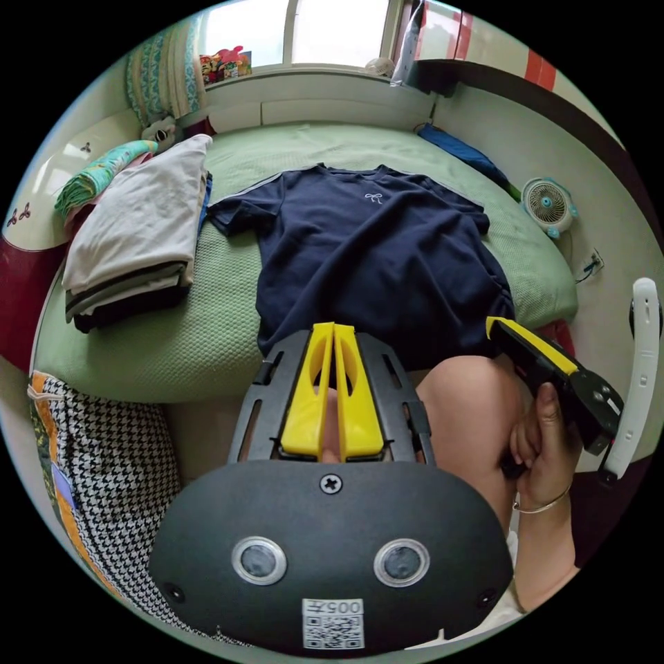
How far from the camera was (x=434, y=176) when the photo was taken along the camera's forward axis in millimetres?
466

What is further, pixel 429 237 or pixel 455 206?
pixel 455 206

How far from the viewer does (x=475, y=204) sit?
378mm

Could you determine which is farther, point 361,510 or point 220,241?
point 220,241

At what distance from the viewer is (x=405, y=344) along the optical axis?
0.27 metres

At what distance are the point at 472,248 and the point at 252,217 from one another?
0.42 meters

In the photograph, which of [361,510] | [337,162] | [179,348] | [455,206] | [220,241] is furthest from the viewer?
[337,162]

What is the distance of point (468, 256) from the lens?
286 mm

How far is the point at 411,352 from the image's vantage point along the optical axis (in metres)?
0.27

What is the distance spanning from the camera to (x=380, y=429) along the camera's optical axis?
0.07 metres

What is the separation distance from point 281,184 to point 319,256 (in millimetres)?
254

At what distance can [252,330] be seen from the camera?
0.24m

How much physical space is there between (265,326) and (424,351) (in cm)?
22.8

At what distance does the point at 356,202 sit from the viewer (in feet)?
1.13

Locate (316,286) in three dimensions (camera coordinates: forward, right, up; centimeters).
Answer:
(23.1, -2.4, 6.1)

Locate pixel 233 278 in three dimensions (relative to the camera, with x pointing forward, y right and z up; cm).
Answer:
(26.7, -15.9, 9.0)

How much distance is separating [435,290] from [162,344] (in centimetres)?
42.0

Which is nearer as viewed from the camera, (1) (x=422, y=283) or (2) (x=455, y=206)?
(1) (x=422, y=283)

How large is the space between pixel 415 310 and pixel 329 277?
12.8 cm

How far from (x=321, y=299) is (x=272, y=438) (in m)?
0.19

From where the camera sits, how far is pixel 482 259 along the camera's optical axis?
29.2 cm

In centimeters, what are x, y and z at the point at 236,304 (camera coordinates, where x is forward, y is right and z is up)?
(25.6, -14.4, 4.6)

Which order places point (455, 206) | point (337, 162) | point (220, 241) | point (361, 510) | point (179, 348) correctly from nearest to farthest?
point (361, 510)
point (179, 348)
point (220, 241)
point (455, 206)
point (337, 162)
